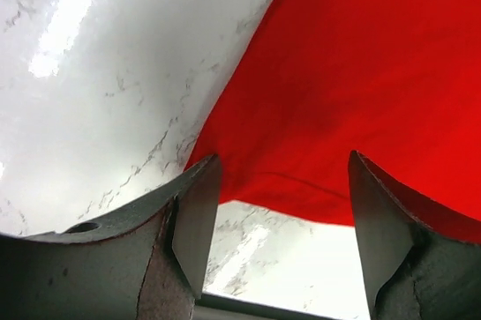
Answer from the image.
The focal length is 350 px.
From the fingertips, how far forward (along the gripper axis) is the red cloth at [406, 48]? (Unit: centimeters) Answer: The red cloth at [406, 48] is 3.9 centimeters ahead.
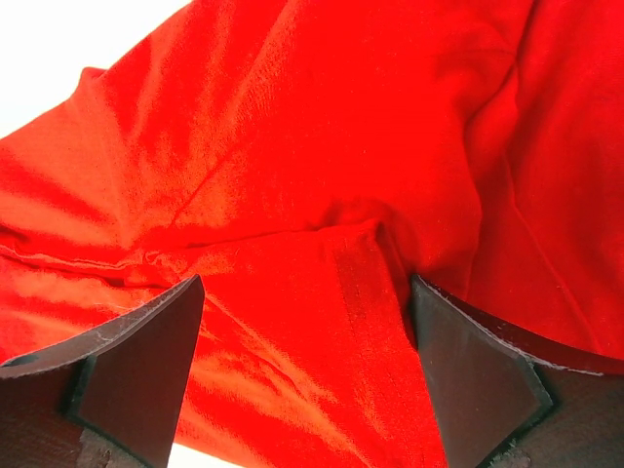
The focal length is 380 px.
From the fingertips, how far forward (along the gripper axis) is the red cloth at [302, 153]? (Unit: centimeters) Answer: The red cloth at [302, 153] is 4.8 centimeters ahead.
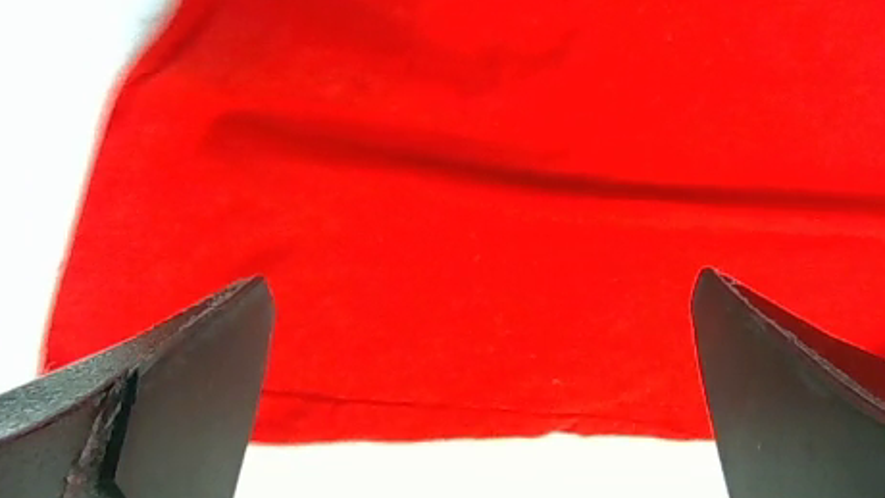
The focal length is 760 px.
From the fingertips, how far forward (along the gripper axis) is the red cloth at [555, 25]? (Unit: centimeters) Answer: The red cloth at [555, 25] is 12.2 centimeters ahead.
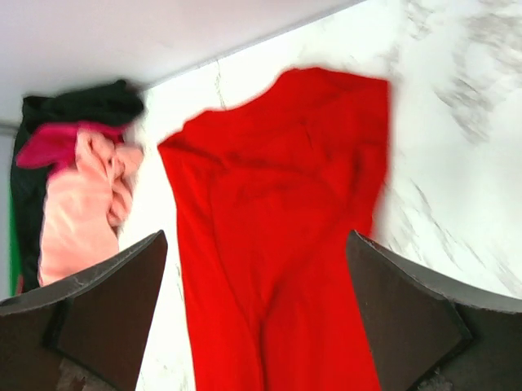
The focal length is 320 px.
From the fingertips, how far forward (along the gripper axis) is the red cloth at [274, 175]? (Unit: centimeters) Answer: The red cloth at [274, 175] is 13.6 centimeters ahead.
